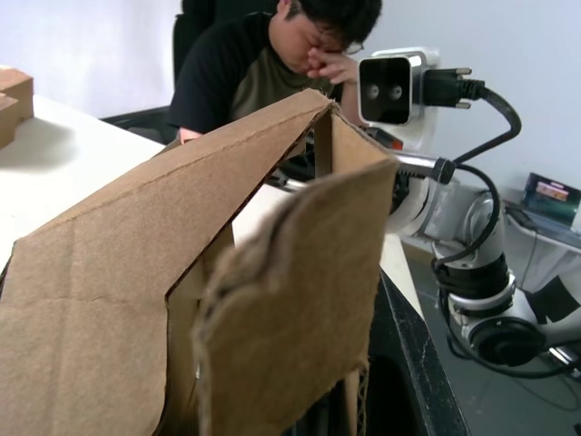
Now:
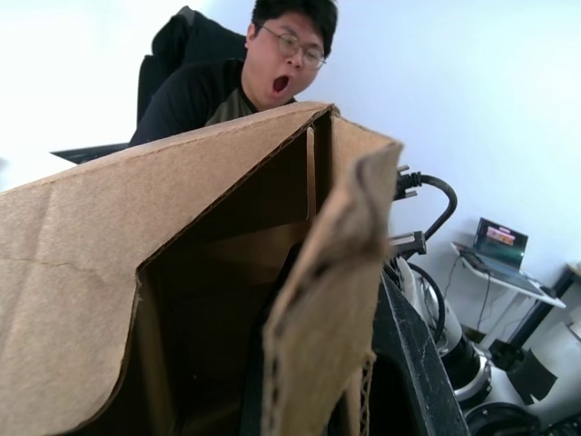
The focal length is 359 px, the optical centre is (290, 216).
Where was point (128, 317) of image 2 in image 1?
on the gripper
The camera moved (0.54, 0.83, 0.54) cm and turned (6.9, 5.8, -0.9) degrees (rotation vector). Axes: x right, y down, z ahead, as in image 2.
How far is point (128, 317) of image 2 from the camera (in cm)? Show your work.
Same point in image 1: it moves with the camera, so can't triangulate
Estimated depth: about 5.8 cm
